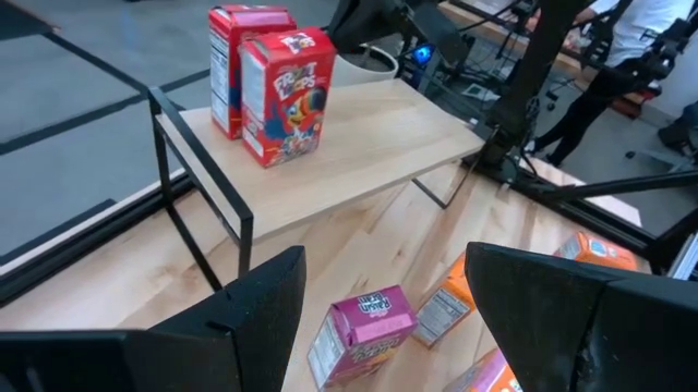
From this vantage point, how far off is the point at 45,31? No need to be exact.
around 212cm
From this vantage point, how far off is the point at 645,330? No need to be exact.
around 5cm
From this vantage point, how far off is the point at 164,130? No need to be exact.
around 36cm
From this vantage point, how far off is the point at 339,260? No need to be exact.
around 50cm
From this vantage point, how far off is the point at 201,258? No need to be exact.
around 44cm
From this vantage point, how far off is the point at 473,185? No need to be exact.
around 73cm
